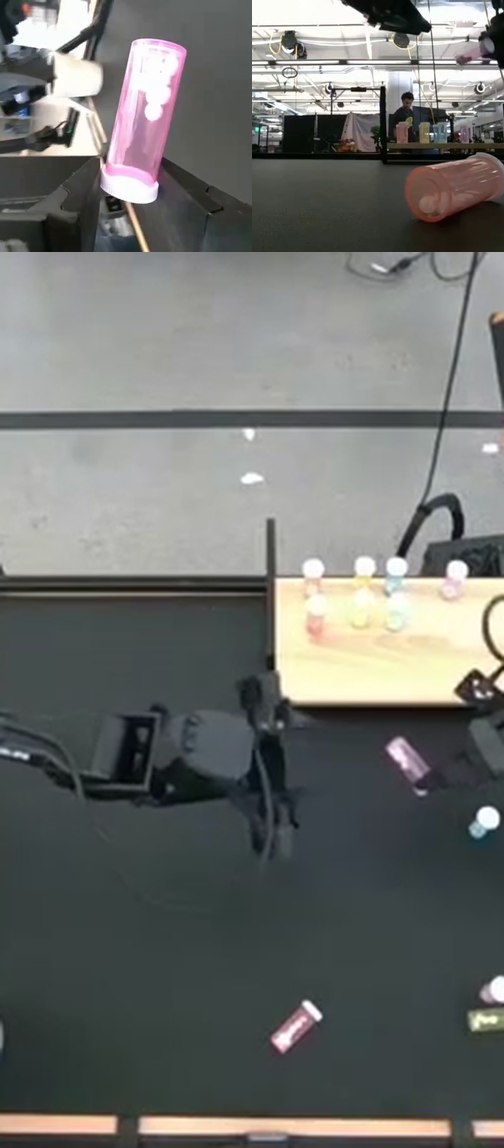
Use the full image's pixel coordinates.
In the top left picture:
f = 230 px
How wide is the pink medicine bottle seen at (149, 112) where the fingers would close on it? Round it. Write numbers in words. Two centimetres.
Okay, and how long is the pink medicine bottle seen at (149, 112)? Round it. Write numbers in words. Six centimetres.
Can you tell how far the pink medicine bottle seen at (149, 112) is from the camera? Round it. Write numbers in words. Nine centimetres.
